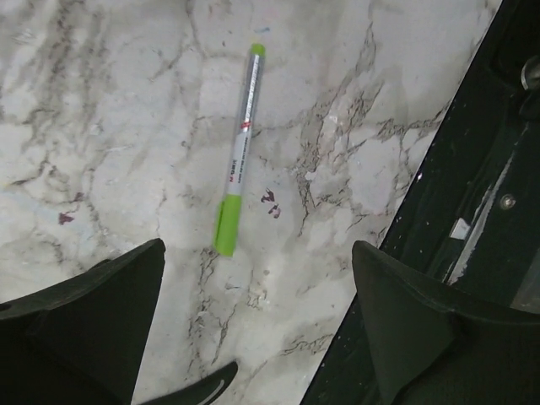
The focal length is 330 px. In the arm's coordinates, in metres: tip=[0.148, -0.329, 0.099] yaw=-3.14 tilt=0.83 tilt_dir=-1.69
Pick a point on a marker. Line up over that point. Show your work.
Marker: pixel (225, 231)
Where the gripper would land: (247, 226)
Gap right in the picture ~ -0.015 m
Gap up in the picture ~ -0.002 m
Picture right, in the arm's axes = (cos(yaw), sin(yaw)) = (cos(-3.14), sin(-3.14)) = (-1.000, -0.002)
Picture up, in the arm's axes = (-sin(yaw), cos(yaw)) = (0.002, -1.000)
Move = gap right * picture right + gap up * picture up = -0.015 * (-1.000, -0.002) + (-0.002) * (0.002, -1.000) = (0.015, 0.002) m
New position = tip + move = (0.148, -0.329) + (0.015, 0.002) = (0.163, -0.327) m
Distance to move = sqrt(0.015**2 + 0.002**2) = 0.015 m
Lined up already (within 0.02 m)? 0.015 < 0.02, so yes
